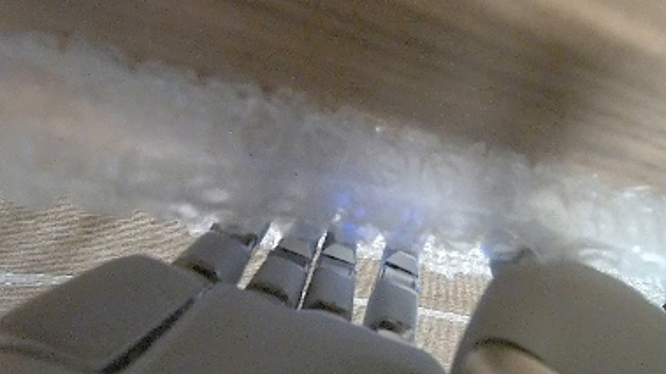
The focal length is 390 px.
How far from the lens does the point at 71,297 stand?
65 millimetres

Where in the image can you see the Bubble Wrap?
[320, 153]

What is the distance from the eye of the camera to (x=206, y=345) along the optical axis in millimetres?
62

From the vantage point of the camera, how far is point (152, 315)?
65mm

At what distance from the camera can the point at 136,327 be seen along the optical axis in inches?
2.44

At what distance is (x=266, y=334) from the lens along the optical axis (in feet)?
0.215

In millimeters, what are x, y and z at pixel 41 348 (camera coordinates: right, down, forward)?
(-40, 21, 56)

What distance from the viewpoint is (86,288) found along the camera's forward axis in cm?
6.7

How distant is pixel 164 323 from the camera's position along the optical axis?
0.065m

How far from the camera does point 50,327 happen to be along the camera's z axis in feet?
0.193

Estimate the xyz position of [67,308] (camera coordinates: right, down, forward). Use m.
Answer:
(-0.041, 0.018, 0.063)
